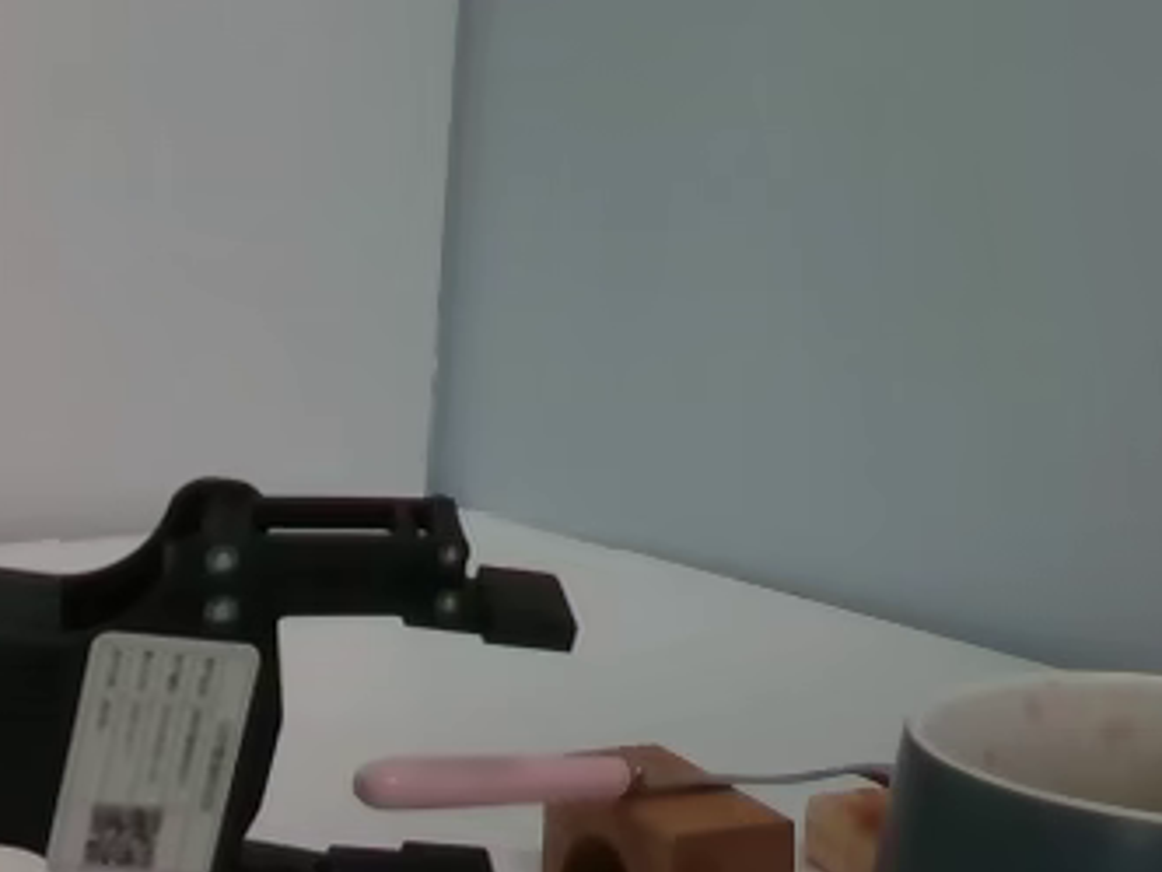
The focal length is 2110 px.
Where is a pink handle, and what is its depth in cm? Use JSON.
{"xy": [400, 786], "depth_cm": 41.2}
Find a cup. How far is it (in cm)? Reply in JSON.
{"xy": [1076, 821], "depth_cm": 26.3}
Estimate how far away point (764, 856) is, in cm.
43.2
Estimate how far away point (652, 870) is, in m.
0.423
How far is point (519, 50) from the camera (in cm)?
92.2
